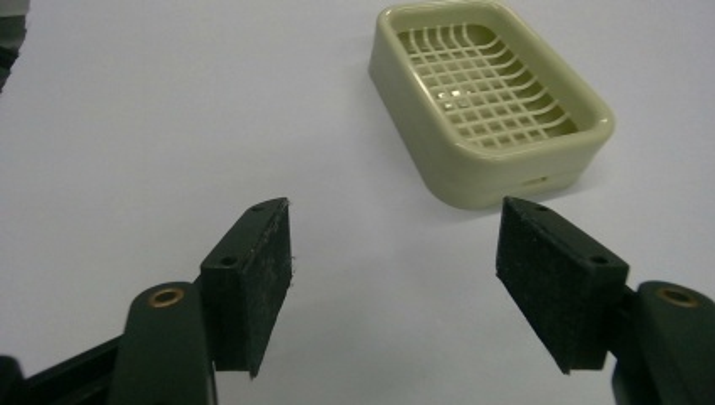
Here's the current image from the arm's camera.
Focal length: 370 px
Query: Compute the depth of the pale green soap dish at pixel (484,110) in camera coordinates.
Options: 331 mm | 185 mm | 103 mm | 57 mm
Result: 185 mm
